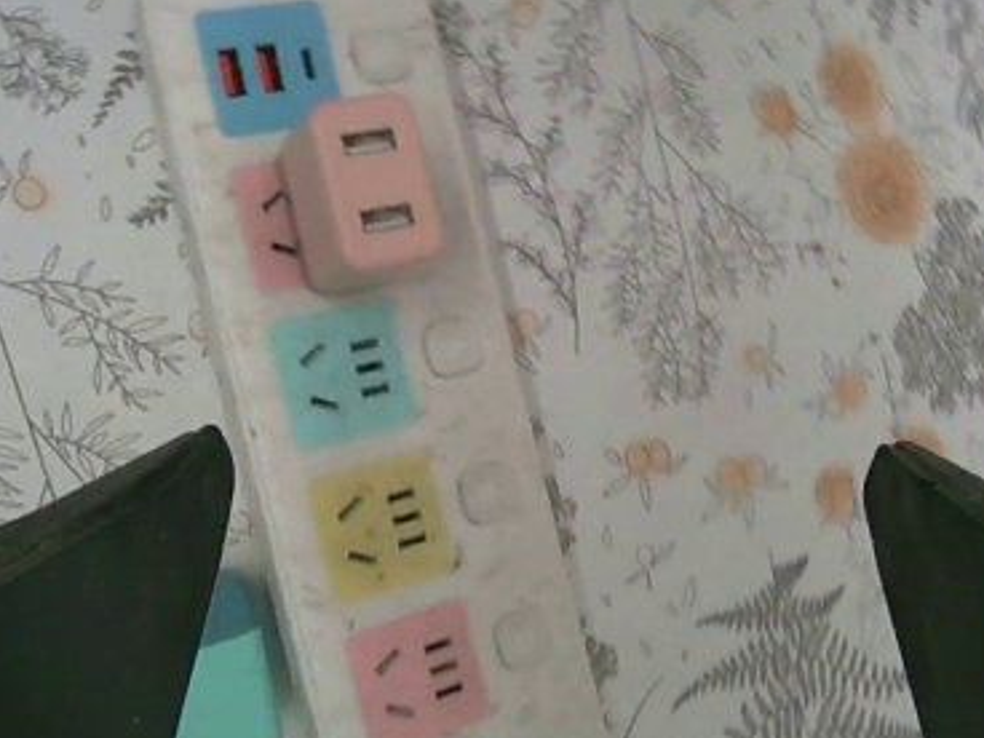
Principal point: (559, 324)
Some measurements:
### Please provide the x, y, z coordinates, in centimetres, of the power strip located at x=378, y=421 in a frame centered at the closed fingertips of the gripper and aligned with the camera (x right, y down, z forward).
-4.7, 0.7, 13.3

### I'm trying to figure out where the teal plug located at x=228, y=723 is compared to the tips of the gripper fingers. Can you give me x, y, z in centimetres? The axes follow the camera: x right, y down, z forward.
-8.2, 8.1, 11.5

